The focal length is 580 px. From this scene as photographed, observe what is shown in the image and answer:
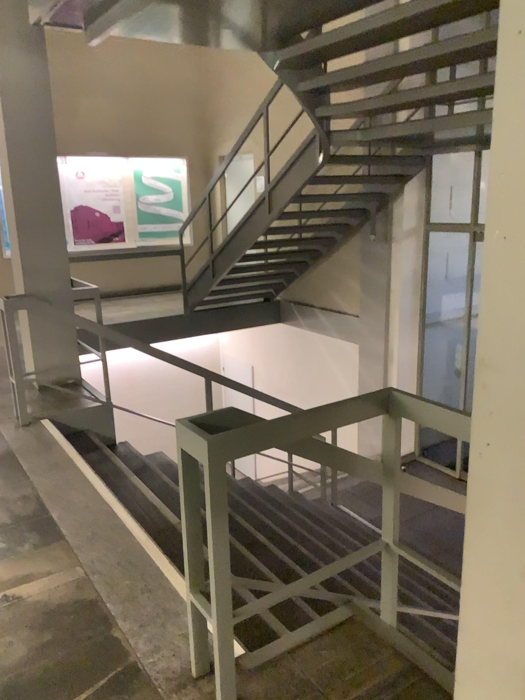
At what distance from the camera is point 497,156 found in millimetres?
1030

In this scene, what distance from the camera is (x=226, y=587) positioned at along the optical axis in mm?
1712

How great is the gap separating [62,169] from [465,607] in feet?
14.6

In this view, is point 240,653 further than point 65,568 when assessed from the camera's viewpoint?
No

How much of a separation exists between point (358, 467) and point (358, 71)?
9.95 ft

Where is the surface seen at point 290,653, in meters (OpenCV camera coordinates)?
(0.10, 1.08, 2.01)

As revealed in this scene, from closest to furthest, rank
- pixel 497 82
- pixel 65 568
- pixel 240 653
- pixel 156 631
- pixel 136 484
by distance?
pixel 497 82
pixel 240 653
pixel 156 631
pixel 65 568
pixel 136 484

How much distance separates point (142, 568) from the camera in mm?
2477

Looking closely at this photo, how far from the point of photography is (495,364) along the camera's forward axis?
110 centimetres

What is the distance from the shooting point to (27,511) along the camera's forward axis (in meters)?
2.96

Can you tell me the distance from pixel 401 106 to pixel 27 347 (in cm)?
314

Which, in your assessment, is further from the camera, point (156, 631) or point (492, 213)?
point (156, 631)

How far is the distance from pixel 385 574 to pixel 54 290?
367 centimetres

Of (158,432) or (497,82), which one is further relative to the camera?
(158,432)

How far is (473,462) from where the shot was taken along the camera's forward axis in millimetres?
1175

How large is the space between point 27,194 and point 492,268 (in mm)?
4248

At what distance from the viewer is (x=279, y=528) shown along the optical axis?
154 inches

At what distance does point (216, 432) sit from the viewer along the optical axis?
5.67 ft

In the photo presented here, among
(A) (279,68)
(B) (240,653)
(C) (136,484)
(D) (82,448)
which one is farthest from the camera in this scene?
(A) (279,68)

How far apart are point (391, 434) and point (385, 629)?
0.69m

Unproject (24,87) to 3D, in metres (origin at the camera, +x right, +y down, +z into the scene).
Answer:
(-1.83, -1.97, 4.49)

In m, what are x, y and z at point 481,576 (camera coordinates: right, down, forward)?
(0.46, 0.49, 1.22)

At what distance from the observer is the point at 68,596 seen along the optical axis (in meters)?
2.30
